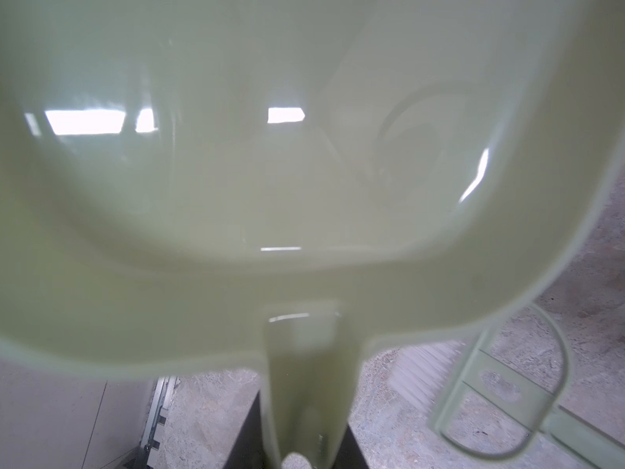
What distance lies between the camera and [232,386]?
12.13 inches

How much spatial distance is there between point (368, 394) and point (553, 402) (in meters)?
0.17

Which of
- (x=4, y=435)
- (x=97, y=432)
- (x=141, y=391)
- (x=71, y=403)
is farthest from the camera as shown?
(x=141, y=391)

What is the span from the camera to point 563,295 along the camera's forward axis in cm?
29.1

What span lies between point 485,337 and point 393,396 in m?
0.11

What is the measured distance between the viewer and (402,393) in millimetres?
285

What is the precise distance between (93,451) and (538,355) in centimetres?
50.1

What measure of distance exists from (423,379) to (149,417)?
0.35m

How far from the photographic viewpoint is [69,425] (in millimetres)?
244

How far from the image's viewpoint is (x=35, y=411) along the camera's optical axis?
212 millimetres

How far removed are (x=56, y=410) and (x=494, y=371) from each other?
44.5 cm

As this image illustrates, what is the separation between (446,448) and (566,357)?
0.15 meters

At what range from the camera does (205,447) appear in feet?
0.97

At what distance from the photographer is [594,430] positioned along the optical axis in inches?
10.05

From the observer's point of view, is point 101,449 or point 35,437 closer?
point 35,437

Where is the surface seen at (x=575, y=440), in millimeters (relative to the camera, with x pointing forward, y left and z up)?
(257, -245, -179)

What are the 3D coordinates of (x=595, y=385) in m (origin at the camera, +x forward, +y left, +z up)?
(0.270, -0.271, -0.136)

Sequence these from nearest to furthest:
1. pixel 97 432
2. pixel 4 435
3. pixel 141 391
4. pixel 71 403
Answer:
pixel 4 435
pixel 71 403
pixel 97 432
pixel 141 391

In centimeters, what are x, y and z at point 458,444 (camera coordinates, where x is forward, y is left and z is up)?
(26.8, -14.7, -19.8)

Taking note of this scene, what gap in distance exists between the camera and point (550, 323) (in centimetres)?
28.3

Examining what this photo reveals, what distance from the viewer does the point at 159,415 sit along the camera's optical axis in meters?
0.32

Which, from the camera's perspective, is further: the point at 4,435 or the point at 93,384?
the point at 93,384
